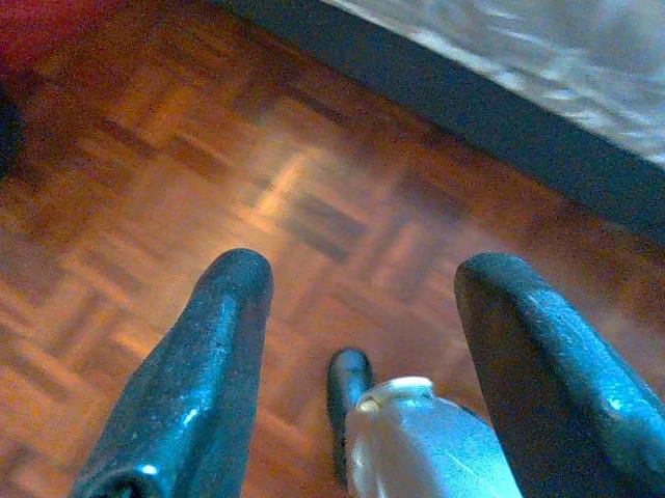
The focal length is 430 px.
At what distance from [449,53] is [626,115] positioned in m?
0.208

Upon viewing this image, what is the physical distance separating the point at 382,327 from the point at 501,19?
0.452 m

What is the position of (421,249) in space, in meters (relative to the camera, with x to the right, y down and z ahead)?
(0.141, -0.004, 0.686)

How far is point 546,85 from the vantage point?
466 mm

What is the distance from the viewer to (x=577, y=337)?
65 mm

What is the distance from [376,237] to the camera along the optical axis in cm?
69.7

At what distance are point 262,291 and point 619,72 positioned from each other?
464mm

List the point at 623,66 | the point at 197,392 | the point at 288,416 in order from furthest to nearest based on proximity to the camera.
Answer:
1. the point at 288,416
2. the point at 623,66
3. the point at 197,392

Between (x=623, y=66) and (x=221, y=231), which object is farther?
(x=221, y=231)

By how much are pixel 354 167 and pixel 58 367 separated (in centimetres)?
60.4

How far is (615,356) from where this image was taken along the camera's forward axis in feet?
0.205

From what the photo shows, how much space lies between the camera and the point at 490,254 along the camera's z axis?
0.093 m

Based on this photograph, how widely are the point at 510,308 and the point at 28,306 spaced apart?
871mm

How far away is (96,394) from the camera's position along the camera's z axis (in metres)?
0.687

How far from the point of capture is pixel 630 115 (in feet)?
1.437

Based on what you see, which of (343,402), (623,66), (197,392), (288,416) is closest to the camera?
(197,392)

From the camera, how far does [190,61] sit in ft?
2.620

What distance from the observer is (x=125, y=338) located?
700mm

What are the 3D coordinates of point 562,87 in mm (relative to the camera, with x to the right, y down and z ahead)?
(250, -181, 455)

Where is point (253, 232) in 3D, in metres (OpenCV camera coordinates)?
(-0.140, -0.032, 0.717)

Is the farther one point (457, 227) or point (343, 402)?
point (457, 227)

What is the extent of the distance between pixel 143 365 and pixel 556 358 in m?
0.063

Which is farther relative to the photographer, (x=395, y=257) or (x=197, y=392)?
(x=395, y=257)
